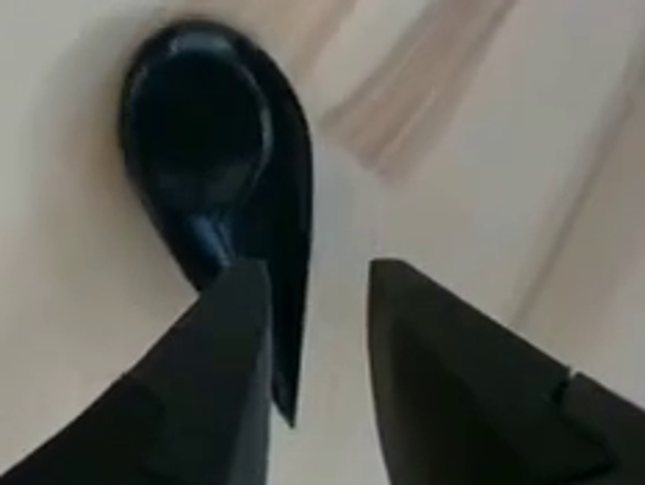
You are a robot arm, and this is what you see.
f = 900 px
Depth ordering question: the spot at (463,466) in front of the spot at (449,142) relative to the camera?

Yes

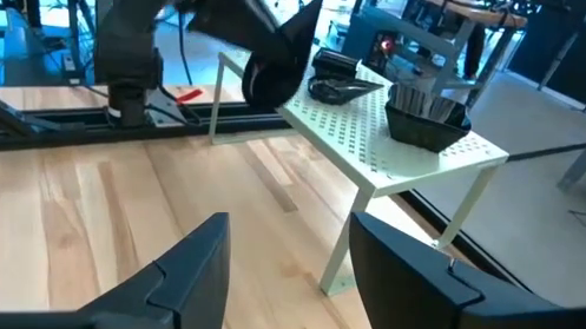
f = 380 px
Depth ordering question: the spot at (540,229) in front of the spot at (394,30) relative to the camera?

Yes

